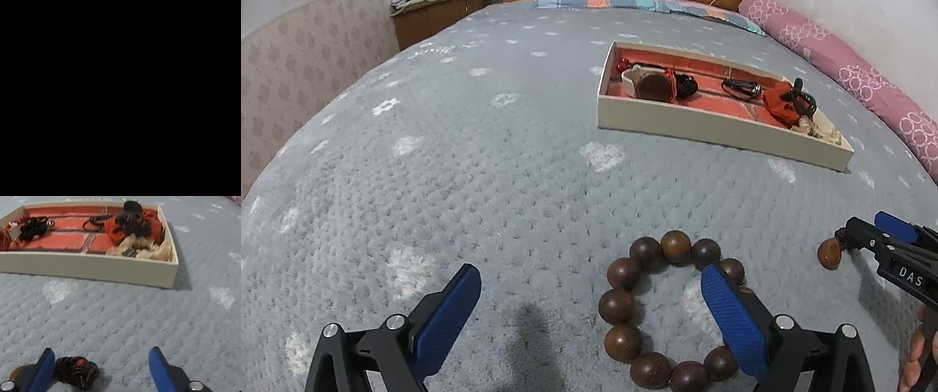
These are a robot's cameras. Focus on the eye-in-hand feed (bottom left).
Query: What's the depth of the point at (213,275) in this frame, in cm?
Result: 24.0 cm
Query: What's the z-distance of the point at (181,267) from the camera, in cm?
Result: 24.9 cm
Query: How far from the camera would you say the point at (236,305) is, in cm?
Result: 19.7 cm
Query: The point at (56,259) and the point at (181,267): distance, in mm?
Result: 167 mm
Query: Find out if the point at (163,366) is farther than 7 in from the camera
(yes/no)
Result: No
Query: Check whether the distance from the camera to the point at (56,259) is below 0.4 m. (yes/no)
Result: Yes
